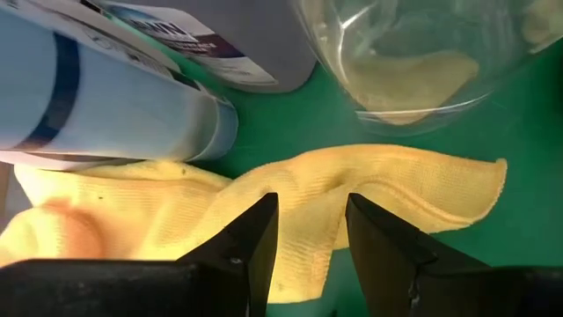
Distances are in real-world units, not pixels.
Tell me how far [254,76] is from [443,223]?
0.14m

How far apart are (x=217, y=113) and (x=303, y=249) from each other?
11.0cm

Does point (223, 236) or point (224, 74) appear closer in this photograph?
point (223, 236)

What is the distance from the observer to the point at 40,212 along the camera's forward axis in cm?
17.5

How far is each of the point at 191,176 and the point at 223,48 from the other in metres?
0.09

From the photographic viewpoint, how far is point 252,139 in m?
0.22

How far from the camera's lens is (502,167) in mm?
153

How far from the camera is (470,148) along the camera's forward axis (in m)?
0.16

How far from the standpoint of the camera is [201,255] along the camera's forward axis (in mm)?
63

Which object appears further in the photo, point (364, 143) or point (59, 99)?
point (364, 143)

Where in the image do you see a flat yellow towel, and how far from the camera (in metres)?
(386, 190), 0.152 metres

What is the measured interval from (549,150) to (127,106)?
215 millimetres

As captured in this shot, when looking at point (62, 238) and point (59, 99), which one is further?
point (62, 238)

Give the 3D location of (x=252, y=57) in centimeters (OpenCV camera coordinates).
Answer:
(-1.6, -5.4, 14.7)

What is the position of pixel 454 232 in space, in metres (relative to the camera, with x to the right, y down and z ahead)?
(0.099, 0.042, 0.165)

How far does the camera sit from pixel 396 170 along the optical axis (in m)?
0.16

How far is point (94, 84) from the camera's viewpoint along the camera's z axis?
4.39 inches

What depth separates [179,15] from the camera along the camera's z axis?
10.9cm
